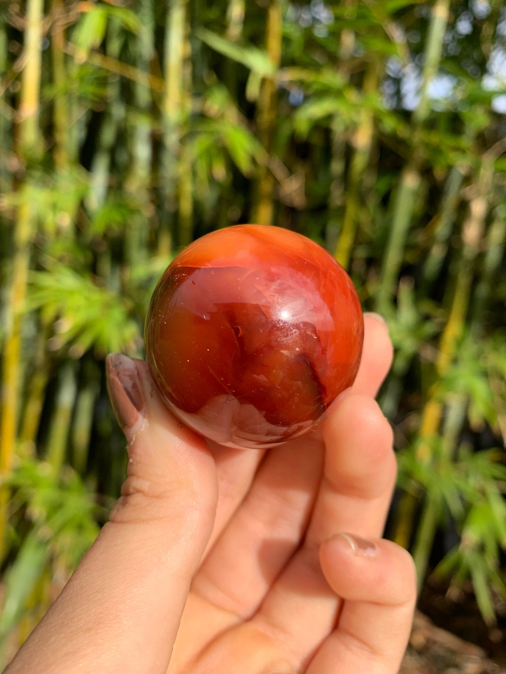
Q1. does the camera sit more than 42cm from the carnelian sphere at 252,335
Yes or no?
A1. no

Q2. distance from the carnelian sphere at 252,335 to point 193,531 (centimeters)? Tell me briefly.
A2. Looks like 5.5cm.

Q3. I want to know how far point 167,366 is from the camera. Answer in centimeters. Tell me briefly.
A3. Approximately 18.6cm.

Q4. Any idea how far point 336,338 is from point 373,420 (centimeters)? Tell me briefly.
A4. Roughly 3.6cm in a straight line.

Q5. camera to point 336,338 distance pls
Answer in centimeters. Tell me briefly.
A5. Somewhere near 18.4cm.

